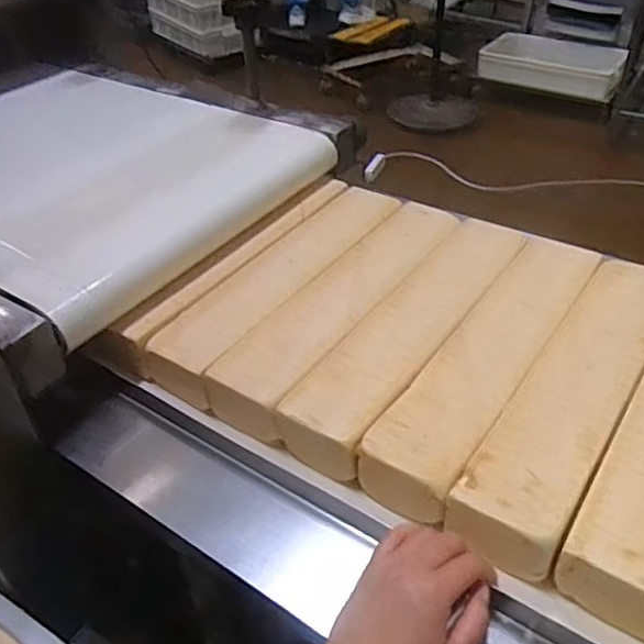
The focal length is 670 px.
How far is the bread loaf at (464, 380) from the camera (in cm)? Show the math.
Endpoints: (548, 240), (385, 508)
True size ~ 28.6 cm
Size in the image = sqrt((548 - 385)**2 + (508 - 240)**2) = 314 px
Distance = focal length * true size / size in the image = 670 * 28.6 / 314 = 61.0 cm
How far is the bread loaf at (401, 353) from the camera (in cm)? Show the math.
Endpoints: (476, 221), (302, 463)
True size ~ 28.9 cm
Size in the image = sqrt((476 - 302)**2 + (463 - 221)**2) = 298 px
Distance = focal length * true size / size in the image = 670 * 28.9 / 298 = 65.0 cm
